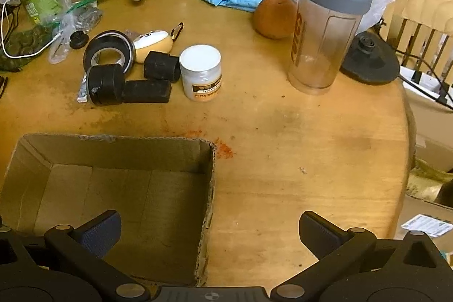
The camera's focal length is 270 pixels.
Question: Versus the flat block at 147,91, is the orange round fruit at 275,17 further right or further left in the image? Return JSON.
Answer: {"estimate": "right"}

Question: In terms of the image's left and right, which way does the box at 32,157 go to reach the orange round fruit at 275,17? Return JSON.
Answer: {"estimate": "right"}

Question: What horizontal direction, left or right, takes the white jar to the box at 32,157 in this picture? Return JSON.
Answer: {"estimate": "left"}

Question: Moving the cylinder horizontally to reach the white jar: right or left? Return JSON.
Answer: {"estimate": "right"}

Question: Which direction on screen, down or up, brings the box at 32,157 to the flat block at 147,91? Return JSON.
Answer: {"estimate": "up"}

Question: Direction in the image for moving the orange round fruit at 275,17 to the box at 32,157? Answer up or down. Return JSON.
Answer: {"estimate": "down"}

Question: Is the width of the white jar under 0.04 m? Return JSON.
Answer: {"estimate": false}

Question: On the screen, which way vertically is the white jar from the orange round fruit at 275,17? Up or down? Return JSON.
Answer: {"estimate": "down"}

